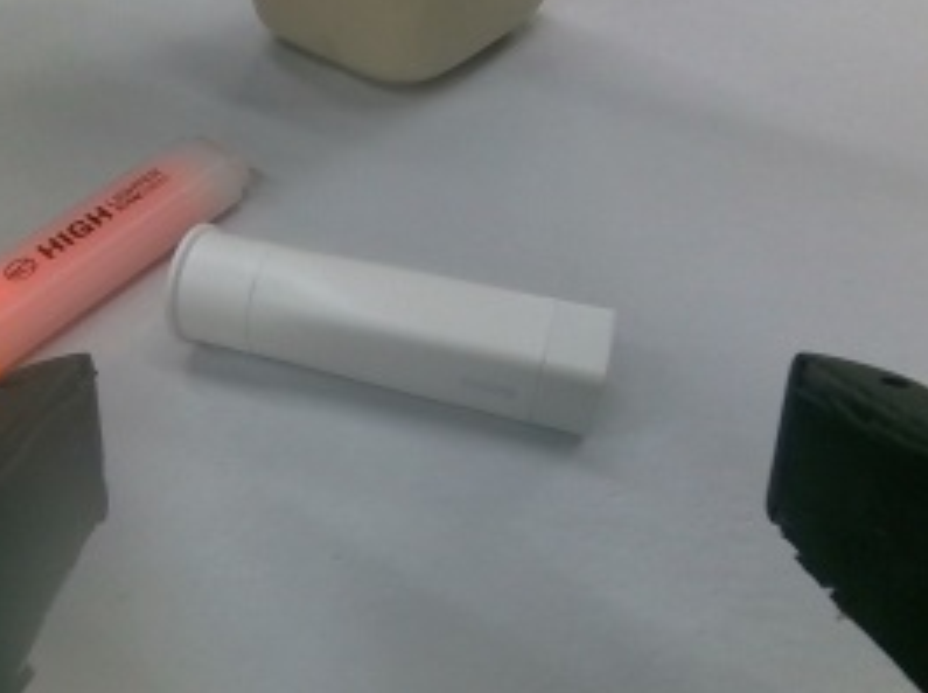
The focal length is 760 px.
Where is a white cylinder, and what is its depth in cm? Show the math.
Location: (390, 330)
Endpoints: (170, 283), (602, 374)
Size in pixels = √((602 − 170)² + (374 − 283)²) = 441 px
Real size ≈ 8.6 cm
Distance from the camera = focal length × real size ÷ size in pixels = 760 × 8.6 ÷ 441 = 14.8 cm
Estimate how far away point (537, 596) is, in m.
0.130
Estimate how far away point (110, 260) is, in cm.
17.8
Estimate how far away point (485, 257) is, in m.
0.186
